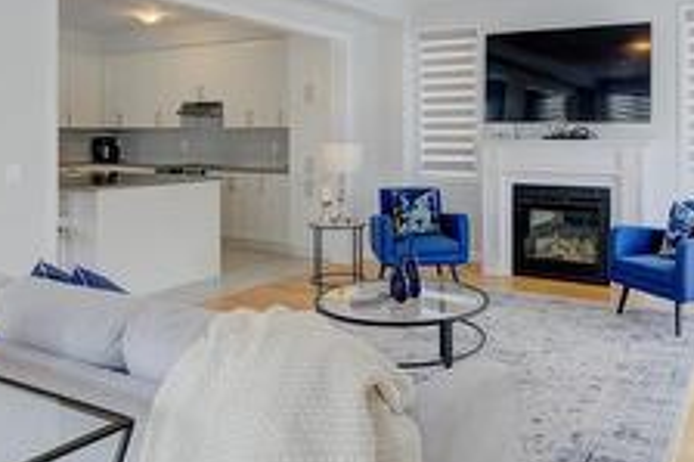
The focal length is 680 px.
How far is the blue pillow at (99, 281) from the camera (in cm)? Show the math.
Edge pixels: (72, 271), (127, 292)
True span ≈ 20.7 cm
Span in pixels = √((127 - 72)² + (292 - 271)²) = 59 px
Distance from the camera = focal length · true span / span in pixels = 680 · 20.7 / 59 = 238.6 cm
